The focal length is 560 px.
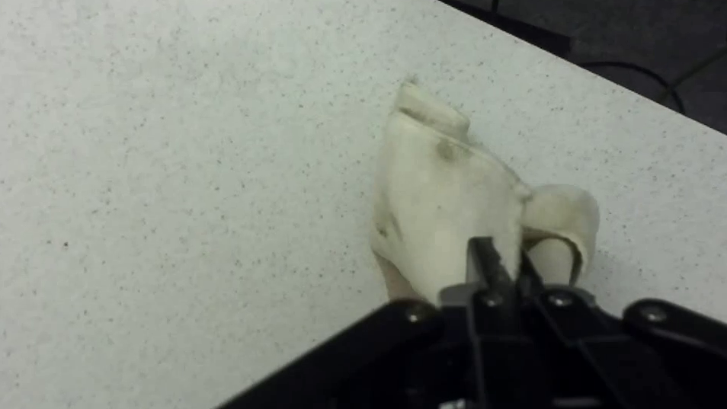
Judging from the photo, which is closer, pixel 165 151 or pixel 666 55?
pixel 165 151

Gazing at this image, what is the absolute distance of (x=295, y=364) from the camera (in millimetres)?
105

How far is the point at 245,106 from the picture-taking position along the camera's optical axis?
365 mm

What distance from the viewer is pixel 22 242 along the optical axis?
38.0cm

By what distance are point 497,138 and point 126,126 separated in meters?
0.240

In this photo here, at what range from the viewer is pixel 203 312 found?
0.372 m

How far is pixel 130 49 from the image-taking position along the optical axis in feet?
1.213

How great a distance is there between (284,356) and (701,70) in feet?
3.963

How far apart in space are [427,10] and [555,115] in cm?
10.5

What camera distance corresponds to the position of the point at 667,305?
0.119 m

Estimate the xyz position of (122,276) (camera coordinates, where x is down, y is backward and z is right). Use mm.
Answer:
(47, -375, -158)

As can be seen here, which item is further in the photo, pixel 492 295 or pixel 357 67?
pixel 357 67

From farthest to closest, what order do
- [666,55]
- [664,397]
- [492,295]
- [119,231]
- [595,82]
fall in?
[666,55], [119,231], [595,82], [492,295], [664,397]

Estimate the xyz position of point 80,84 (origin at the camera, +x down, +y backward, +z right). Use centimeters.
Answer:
(-7.9, -37.3, -18.4)

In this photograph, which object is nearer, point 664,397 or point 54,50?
point 664,397

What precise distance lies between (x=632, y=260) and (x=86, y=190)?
35.8 centimetres

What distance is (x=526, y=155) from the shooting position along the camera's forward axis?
354 millimetres

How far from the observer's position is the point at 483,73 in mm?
352

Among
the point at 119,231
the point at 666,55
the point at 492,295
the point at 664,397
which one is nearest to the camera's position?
the point at 664,397

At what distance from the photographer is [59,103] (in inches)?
14.77

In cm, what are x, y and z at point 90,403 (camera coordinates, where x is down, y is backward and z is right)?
(13.2, -38.1, -18.1)

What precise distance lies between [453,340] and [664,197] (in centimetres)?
28.7

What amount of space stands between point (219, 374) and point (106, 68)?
0.701 ft
